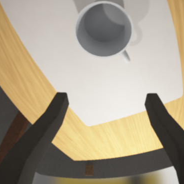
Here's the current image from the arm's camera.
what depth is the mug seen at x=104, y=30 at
24.1 cm.
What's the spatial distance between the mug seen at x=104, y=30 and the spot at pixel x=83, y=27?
4.4 cm.
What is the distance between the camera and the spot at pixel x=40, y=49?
28.6 cm.
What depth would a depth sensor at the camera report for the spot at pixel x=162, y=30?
22.7 cm.
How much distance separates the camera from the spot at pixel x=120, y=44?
20.9 cm.
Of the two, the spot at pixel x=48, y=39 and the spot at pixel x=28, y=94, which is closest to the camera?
The spot at pixel x=48, y=39.
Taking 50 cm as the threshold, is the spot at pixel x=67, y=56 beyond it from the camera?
No.
